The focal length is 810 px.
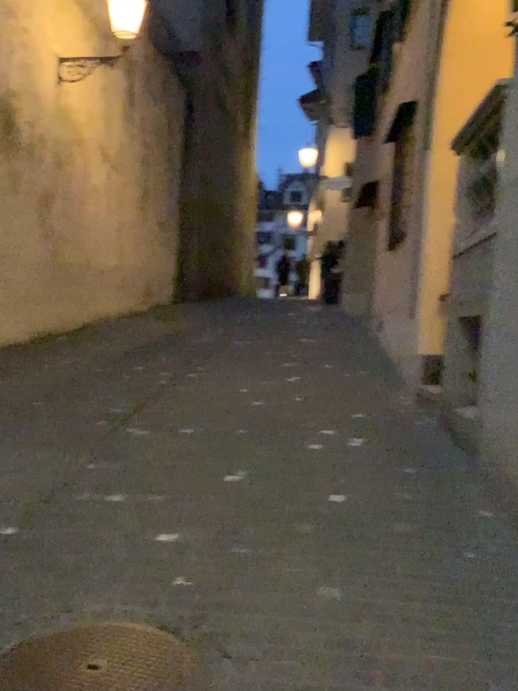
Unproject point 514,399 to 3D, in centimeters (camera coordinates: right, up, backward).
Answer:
(126, -27, -401)

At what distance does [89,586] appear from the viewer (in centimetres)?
347

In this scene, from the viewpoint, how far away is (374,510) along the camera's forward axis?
14.9 ft

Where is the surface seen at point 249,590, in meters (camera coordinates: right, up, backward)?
(-0.04, -1.06, -3.47)

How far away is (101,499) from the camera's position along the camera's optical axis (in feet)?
15.3

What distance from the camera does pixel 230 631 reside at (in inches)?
121

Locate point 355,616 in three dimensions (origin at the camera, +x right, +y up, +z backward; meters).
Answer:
(0.39, -1.09, -3.23)

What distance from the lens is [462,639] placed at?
3058mm

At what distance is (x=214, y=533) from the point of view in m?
4.16

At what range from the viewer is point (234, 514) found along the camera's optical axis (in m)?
4.46

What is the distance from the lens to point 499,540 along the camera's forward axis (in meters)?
4.11

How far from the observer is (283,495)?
4807 millimetres
